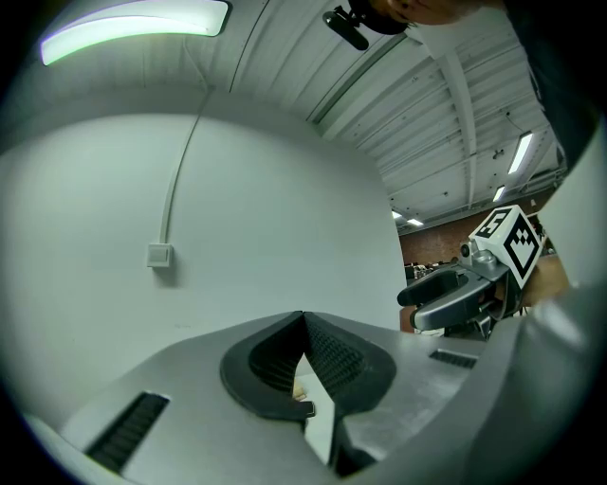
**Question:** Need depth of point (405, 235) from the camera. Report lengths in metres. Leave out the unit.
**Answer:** 5.52

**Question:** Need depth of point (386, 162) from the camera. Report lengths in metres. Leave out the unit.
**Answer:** 1.81

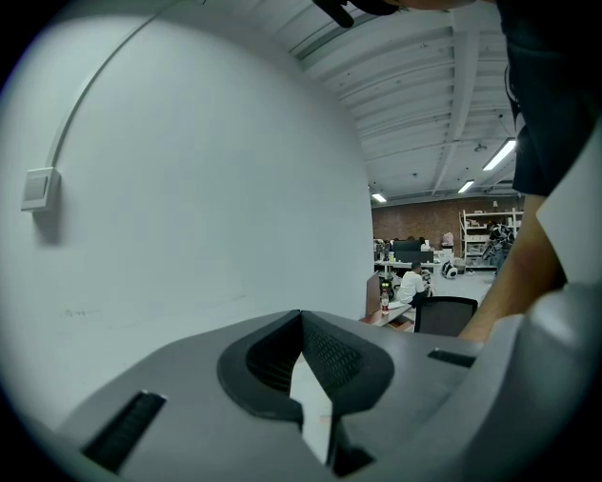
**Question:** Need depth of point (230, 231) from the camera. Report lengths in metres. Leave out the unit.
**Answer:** 0.39

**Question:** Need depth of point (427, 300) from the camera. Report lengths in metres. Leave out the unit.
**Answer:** 0.84

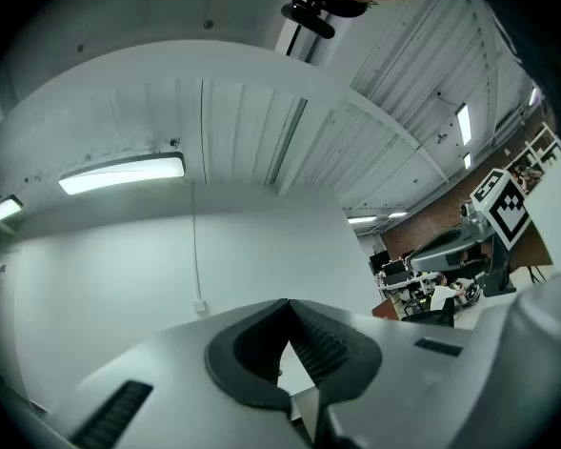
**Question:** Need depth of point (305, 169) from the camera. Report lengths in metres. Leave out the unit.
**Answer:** 1.84

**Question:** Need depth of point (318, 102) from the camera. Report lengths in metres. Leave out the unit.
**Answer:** 0.93

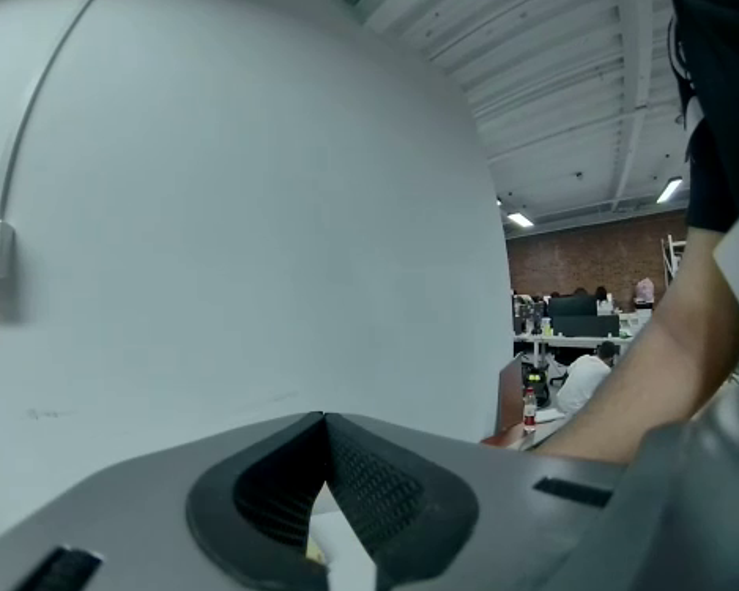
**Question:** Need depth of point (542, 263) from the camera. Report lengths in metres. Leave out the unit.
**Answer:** 5.28

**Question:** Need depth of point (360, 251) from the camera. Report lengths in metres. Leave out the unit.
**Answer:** 0.59

